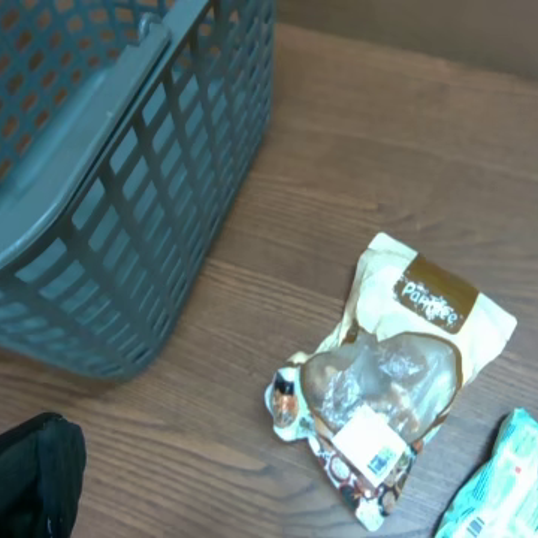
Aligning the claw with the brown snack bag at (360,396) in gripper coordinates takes 1.7 inches to the right and 7.5 inches down.
